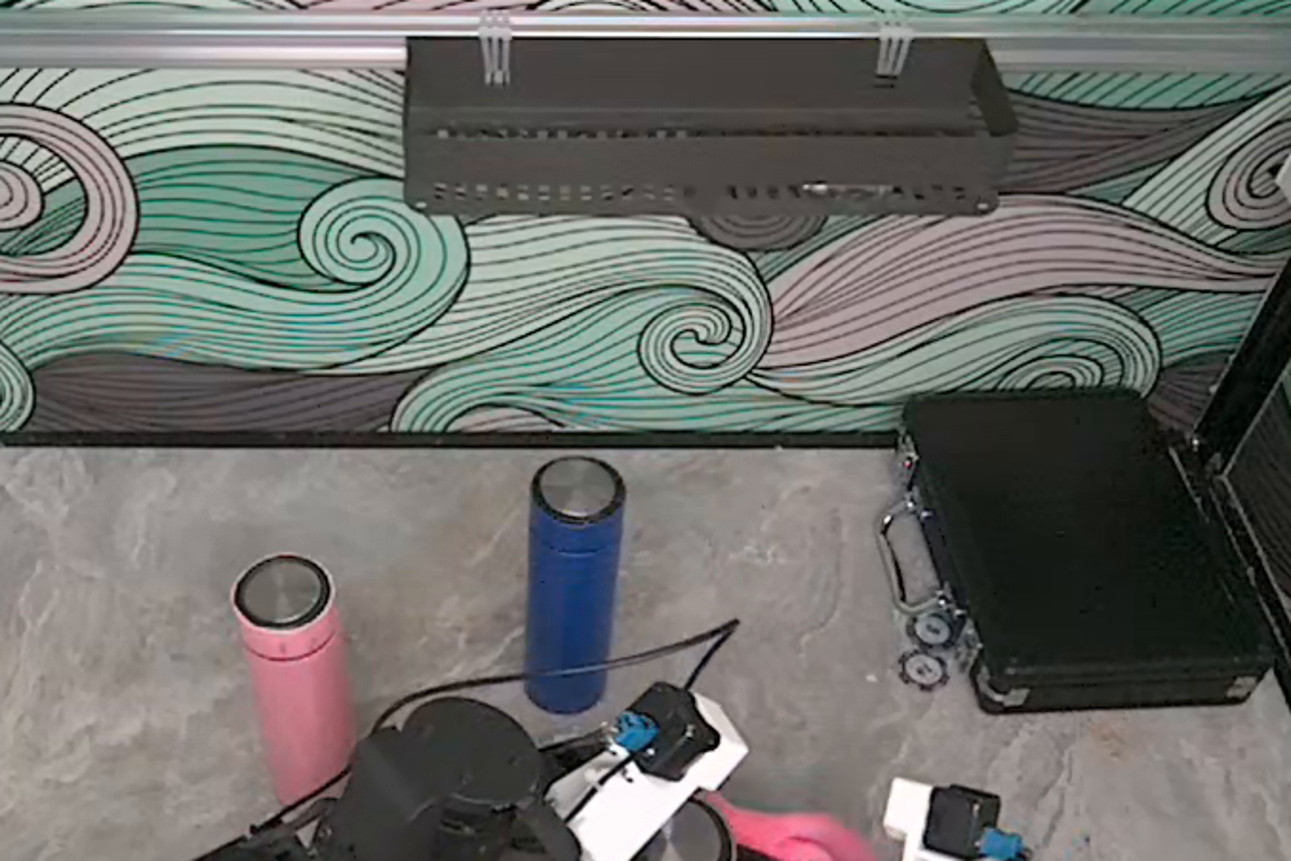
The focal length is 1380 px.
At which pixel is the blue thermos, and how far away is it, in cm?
(572, 501), 90.1 cm
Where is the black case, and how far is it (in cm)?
(1025, 498), 115.3 cm
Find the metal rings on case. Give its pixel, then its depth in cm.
(914, 564), 114.6 cm
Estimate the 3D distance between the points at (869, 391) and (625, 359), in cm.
22.4
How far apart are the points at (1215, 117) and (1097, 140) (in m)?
0.082
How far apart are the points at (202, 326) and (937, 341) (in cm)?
65.0
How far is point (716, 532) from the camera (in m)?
1.177
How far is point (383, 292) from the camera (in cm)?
117.0
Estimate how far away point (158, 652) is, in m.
1.093
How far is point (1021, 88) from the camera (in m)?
1.021
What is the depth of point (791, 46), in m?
0.957
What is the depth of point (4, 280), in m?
1.160
